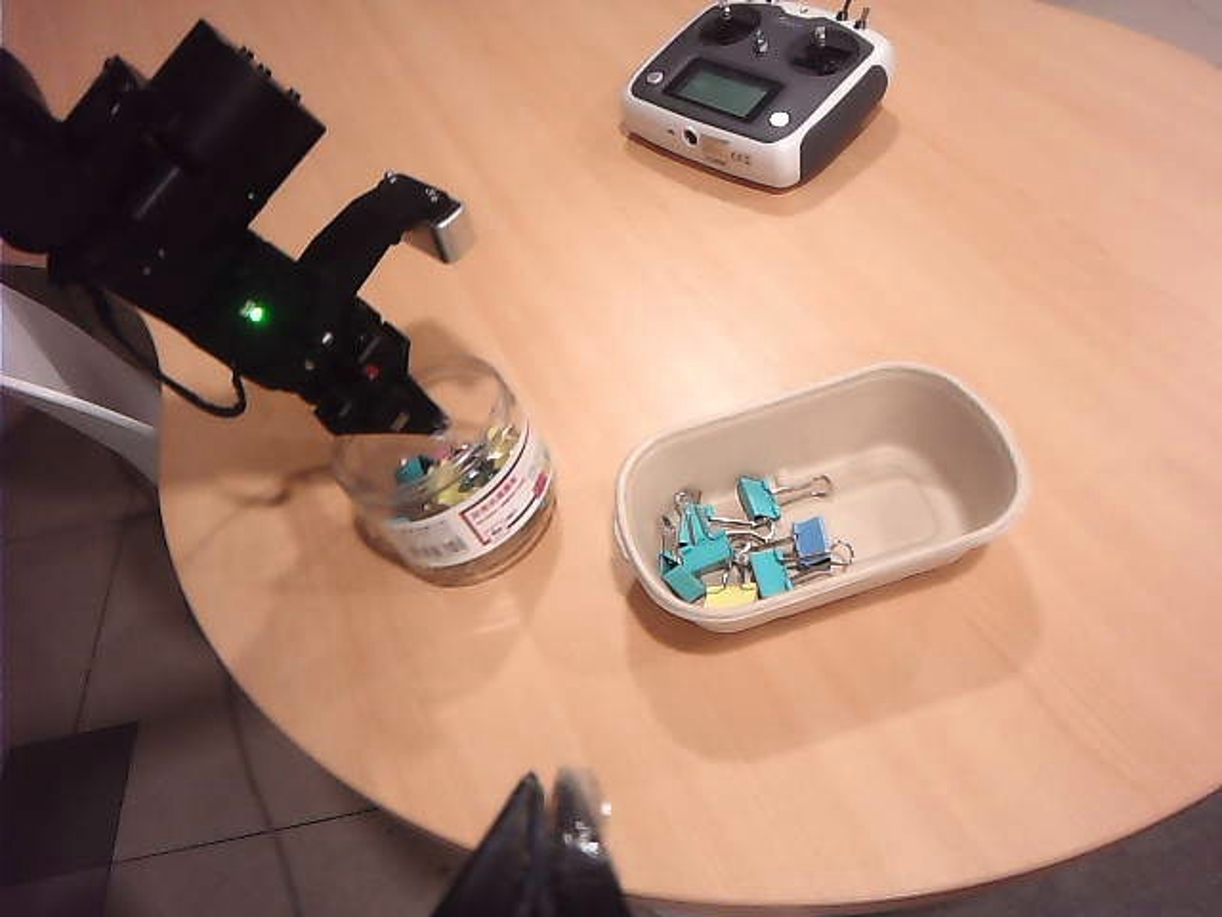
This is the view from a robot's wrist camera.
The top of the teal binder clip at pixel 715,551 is 27 millimetres above the work surface.
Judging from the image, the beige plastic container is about 192 millimetres long.
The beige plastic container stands 50 millimetres high.
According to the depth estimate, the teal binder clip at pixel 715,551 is 430 millimetres from the camera.
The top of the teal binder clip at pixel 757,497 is 18 millimetres above the work surface.
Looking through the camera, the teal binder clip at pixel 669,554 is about 426 millimetres away.
